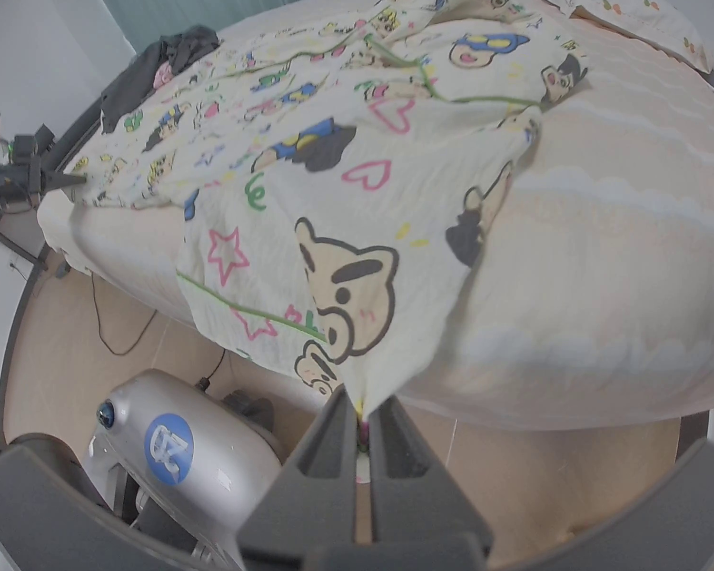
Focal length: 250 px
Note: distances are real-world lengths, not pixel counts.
| d(the spot at (x=302, y=100), the spot at (x=193, y=112)) | 0.166 m. |
| farther from viewpoint the spot at (x=365, y=138) vs the spot at (x=163, y=205) | The spot at (x=163, y=205). |
| the spot at (x=462, y=120) distance from viewpoint | 0.101 m. |
| camera range to the spot at (x=193, y=112) | 0.202 m. |
| the spot at (x=302, y=100) distance from lens | 0.144 m. |
| the spot at (x=219, y=291) depth from viewpoint | 0.109 m. |
| the spot at (x=299, y=392) range from camera | 0.505 m. |
